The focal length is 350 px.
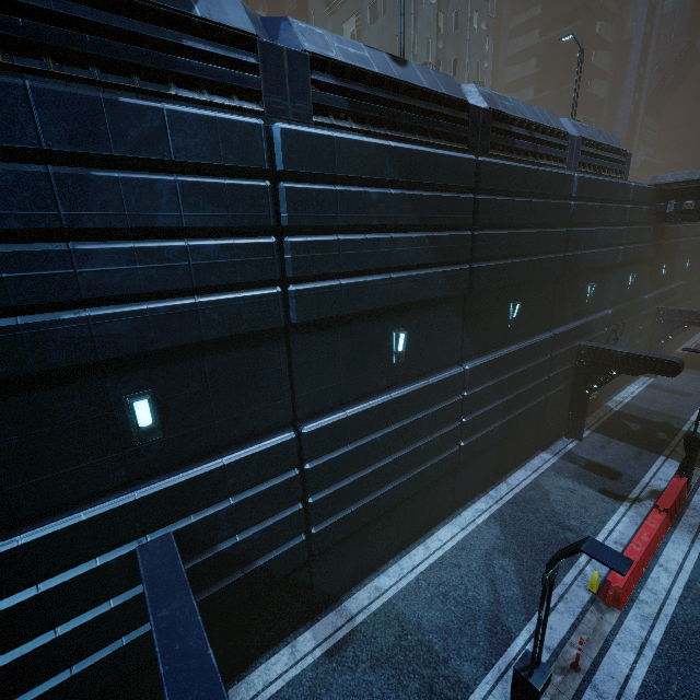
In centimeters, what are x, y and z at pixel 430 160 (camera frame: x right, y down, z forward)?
(192, -453, 836)

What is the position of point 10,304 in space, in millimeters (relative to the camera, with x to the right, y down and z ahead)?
(-4404, -589, 4539)

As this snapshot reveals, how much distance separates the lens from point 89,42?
478cm

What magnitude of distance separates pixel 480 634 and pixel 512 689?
2.96 metres

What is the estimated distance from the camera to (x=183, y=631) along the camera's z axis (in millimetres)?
4730

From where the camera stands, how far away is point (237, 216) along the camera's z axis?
6.00m

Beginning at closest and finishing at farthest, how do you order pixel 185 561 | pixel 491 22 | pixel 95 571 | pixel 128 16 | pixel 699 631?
pixel 128 16 → pixel 95 571 → pixel 185 561 → pixel 699 631 → pixel 491 22

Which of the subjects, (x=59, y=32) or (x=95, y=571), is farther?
(x=95, y=571)

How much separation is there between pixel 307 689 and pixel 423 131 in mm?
13760

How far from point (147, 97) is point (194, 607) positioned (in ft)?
24.8

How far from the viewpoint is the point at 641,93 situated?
43281 mm

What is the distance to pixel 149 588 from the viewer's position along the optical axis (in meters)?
5.35

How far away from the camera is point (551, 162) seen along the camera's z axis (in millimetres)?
12453

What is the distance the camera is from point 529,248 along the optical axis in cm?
1191

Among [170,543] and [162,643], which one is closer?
[162,643]

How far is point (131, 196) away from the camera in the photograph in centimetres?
506

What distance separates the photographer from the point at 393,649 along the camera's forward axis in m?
8.86

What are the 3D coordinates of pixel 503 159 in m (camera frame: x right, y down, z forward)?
(4.70, -5.84, 10.70)

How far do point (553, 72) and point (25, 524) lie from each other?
56747mm

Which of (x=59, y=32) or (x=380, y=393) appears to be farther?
(x=380, y=393)

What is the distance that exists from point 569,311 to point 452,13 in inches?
1050

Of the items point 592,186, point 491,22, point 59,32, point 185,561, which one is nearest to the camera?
point 59,32

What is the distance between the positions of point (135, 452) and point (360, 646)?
7.63 metres
